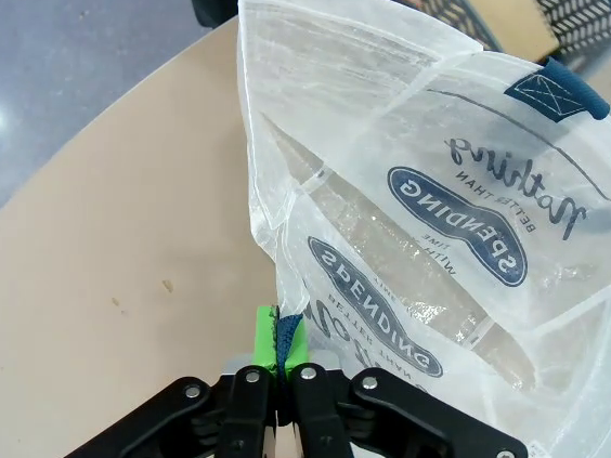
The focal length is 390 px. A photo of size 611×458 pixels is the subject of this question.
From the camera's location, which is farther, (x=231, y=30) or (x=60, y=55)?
(x=60, y=55)

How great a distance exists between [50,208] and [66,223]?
1.11 inches

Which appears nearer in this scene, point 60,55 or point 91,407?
point 91,407

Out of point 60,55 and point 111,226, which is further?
point 60,55

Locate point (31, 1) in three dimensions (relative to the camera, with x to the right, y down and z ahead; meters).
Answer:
(-1.320, -1.116, 1.331)

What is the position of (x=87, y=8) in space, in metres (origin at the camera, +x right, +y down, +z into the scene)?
(-0.953, -0.977, 1.339)

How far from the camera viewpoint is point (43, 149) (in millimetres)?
1304

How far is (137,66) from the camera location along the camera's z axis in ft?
4.371

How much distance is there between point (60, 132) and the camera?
130.9cm

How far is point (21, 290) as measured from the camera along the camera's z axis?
35.0 cm

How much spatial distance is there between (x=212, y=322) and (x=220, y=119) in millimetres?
197

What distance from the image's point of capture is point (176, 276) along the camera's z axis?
14.14 inches

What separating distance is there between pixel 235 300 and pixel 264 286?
3.1cm

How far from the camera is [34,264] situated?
0.352 metres

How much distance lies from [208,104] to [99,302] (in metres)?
0.229

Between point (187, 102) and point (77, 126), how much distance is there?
124.8 cm

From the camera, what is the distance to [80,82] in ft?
4.336

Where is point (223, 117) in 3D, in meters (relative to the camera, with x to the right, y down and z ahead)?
(-0.081, -0.111, 0.370)

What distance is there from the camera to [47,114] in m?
1.311

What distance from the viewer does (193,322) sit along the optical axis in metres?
0.357

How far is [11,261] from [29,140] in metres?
1.310
